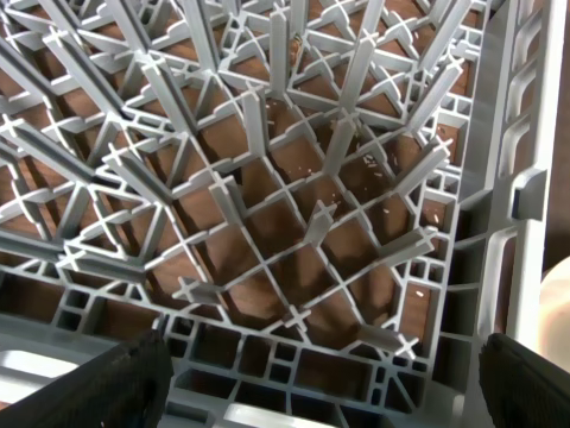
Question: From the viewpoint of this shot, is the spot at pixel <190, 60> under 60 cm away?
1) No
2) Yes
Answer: 2

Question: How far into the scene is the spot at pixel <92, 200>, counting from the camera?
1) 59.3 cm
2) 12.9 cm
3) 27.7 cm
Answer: 3

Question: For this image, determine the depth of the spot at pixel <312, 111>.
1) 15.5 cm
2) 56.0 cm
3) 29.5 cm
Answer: 3

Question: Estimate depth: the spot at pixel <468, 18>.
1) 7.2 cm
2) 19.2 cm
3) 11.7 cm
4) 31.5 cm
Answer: 4

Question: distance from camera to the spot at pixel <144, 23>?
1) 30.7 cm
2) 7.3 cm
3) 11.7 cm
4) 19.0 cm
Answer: 1

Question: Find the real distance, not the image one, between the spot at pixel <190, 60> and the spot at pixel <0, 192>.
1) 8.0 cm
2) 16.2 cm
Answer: 2

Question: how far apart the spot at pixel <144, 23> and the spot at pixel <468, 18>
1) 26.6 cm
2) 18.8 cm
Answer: 1

